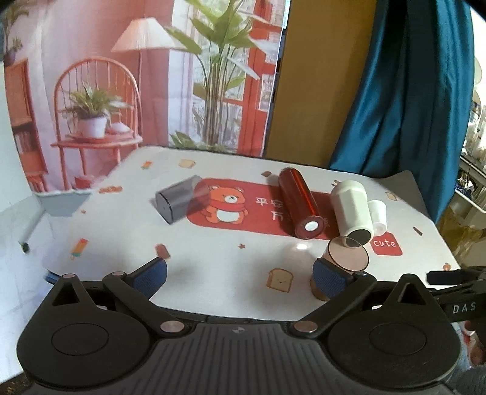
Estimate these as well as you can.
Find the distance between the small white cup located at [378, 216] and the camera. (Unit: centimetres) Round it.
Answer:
~45 cm
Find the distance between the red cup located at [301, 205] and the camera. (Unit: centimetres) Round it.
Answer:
~44 cm
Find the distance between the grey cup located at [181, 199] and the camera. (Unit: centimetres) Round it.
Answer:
~41 cm
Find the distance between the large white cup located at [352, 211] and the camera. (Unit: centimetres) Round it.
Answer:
~42 cm
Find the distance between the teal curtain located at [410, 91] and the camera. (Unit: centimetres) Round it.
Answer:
~44 cm
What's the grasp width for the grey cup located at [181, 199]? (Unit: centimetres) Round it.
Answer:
~7 cm
